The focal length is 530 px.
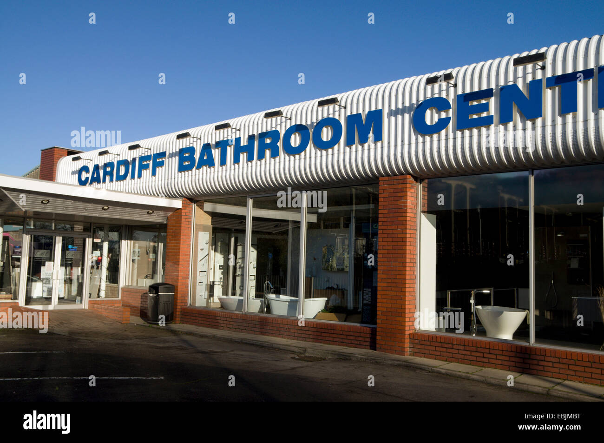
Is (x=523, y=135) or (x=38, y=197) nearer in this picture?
(x=523, y=135)

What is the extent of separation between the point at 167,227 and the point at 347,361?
7.82 meters

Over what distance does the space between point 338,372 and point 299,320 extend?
3264 millimetres

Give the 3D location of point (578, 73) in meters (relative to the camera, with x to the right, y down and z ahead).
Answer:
(4.28, -2.29, 8.17)

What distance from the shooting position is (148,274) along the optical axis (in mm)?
17047

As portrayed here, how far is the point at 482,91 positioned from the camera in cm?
916

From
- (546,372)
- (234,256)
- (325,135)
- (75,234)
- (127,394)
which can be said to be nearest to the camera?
(127,394)

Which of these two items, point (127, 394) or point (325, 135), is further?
point (325, 135)

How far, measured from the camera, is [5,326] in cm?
1401

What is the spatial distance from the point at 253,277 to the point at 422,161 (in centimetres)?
557

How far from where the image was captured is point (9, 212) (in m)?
14.6

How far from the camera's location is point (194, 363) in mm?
9406

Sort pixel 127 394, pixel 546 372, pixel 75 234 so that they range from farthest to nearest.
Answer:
pixel 75 234, pixel 546 372, pixel 127 394

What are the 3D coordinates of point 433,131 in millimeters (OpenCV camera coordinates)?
(2427, -1658, 9742)

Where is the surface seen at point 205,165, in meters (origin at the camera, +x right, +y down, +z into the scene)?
(-2.59, -1.49, 14.11)

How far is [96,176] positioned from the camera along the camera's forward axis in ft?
57.7

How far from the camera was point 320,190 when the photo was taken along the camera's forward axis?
12.1 m

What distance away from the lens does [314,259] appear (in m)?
12.3

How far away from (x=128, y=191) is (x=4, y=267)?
13.4 ft

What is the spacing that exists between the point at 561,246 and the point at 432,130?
9.85ft

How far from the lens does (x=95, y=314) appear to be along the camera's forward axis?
16.0m

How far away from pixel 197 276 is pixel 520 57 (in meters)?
9.96
